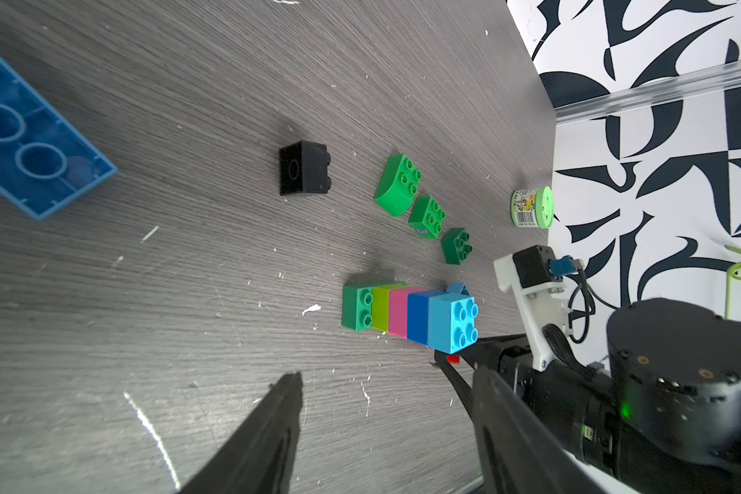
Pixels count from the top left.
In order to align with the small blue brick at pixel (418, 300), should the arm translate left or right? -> The answer is right.
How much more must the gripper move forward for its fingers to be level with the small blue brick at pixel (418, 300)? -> About 4.1 in along the axis.
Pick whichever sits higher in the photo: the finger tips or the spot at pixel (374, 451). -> In the photo, the finger tips appear higher than the spot at pixel (374, 451).
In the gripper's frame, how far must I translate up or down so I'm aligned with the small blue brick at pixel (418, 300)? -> It's 2.1 in down in the gripper's frame.
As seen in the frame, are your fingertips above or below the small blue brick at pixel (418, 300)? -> The fingertips appear below the small blue brick at pixel (418, 300) in the frame.
